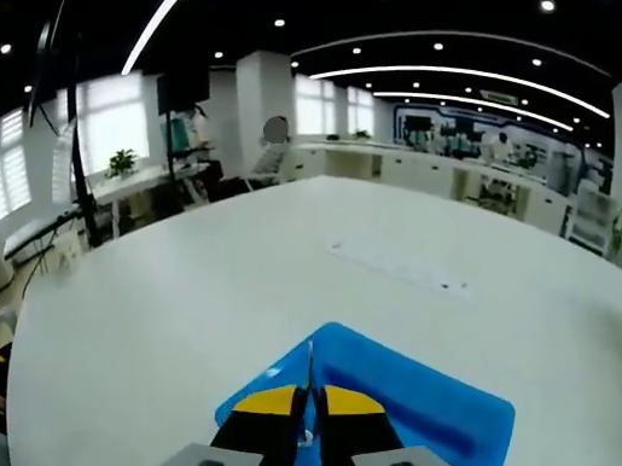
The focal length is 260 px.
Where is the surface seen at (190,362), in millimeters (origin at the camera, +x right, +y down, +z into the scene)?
(-121, 126, 211)

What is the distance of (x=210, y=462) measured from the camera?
0.134 ft

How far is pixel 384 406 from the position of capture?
167 mm

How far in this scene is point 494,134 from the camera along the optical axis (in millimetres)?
3541

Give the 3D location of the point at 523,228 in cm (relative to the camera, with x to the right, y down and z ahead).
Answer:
(63.7, -3.6, 57.4)

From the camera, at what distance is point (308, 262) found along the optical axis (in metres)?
0.40

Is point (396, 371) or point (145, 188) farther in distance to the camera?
point (145, 188)

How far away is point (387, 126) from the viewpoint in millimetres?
5463

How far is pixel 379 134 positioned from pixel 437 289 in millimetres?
5957

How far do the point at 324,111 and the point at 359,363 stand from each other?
560.2 centimetres

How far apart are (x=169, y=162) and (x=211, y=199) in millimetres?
876

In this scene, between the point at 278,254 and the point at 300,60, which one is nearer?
the point at 278,254

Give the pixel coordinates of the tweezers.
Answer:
(311, 386)

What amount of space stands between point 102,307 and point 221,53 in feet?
14.73

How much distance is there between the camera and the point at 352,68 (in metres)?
4.13

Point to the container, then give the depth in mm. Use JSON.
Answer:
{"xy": [431, 407], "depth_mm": 144}

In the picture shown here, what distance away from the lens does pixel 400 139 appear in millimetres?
5379

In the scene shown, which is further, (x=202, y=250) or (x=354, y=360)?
(x=202, y=250)

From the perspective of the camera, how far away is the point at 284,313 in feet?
0.94
